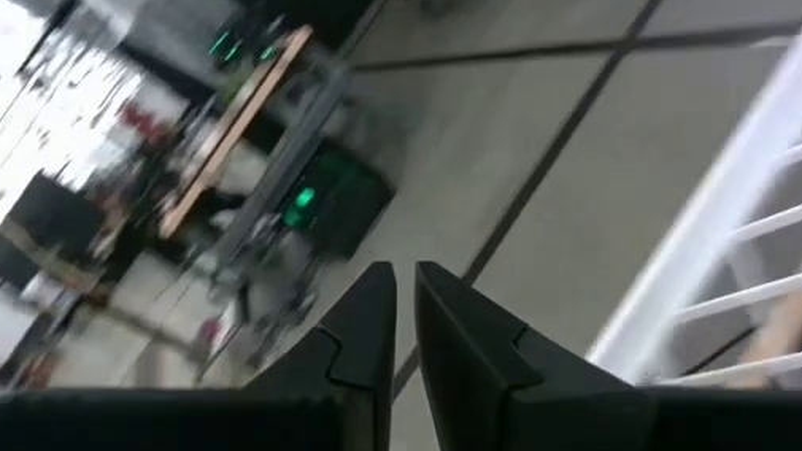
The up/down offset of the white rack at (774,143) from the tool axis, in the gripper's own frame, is 1 cm up.
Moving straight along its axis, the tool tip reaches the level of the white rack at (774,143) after 9 cm.
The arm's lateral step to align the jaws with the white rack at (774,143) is 14 cm right.
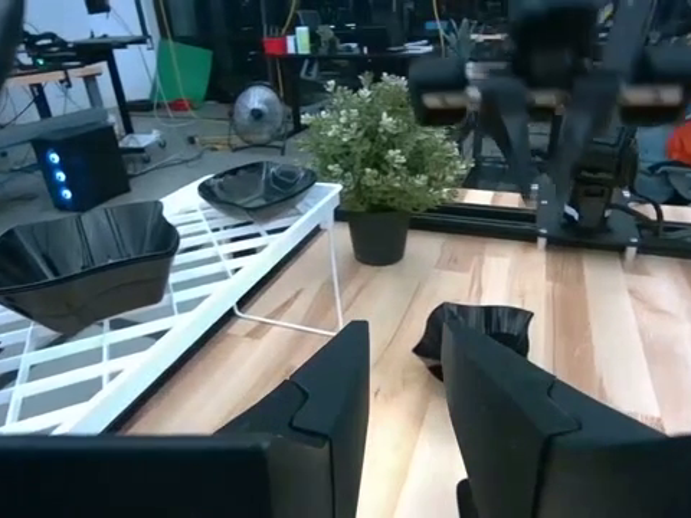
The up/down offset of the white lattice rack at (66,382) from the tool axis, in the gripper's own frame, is 6 cm down.
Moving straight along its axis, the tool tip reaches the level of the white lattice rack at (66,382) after 8 cm.
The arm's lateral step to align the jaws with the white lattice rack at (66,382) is 14 cm left.
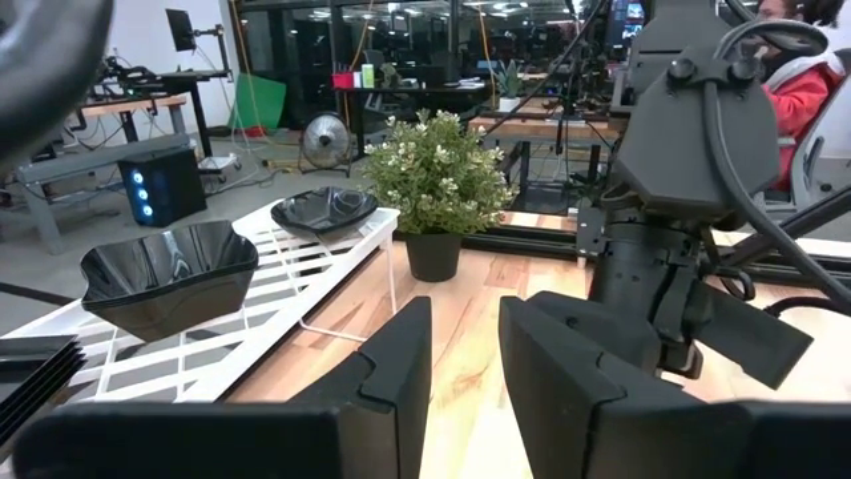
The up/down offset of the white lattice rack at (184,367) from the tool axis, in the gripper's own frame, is 8 cm down.
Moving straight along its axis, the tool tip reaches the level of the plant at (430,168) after 41 cm.
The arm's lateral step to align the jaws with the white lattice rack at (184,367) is 14 cm left.
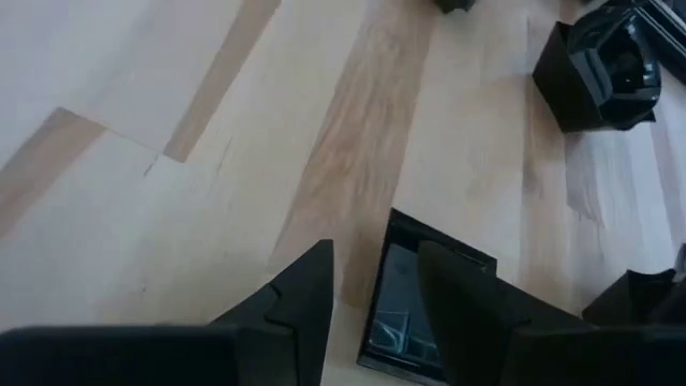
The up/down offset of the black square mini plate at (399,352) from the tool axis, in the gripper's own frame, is 5 cm down.
